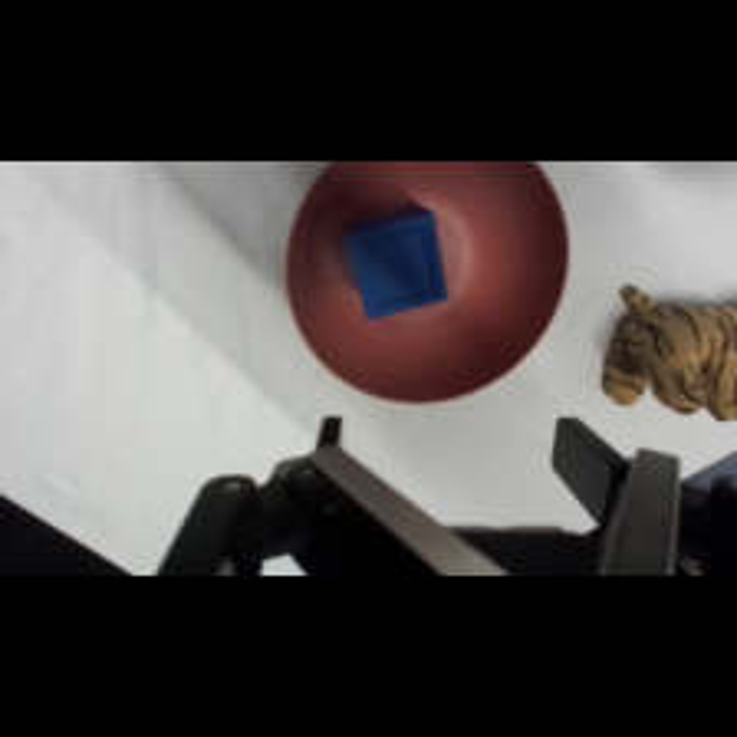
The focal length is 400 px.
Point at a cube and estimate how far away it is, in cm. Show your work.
Position in the image: (396, 261)
Opposite edges: (386, 219), (409, 308)
Size in pixels = √((409 − 386)² + (308 − 219)²) = 92 px
Physical size ≈ 6.3 cm
Distance = focal length × physical size / size in pixels = 400 × 6.3 / 92 = 27.4 cm
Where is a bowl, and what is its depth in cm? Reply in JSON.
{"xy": [495, 314], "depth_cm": 29.6}
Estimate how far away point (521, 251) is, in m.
0.273
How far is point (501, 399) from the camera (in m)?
0.351
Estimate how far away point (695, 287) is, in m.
0.310
